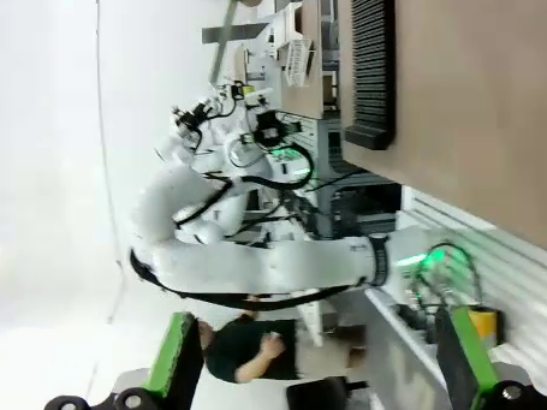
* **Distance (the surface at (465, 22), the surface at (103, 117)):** 5.1 m
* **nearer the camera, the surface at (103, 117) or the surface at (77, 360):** the surface at (77, 360)
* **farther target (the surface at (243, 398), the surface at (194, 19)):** the surface at (194, 19)
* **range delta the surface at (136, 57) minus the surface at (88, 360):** 1.0 m
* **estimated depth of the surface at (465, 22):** 0.5 m
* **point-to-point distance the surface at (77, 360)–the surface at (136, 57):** 3.5 m
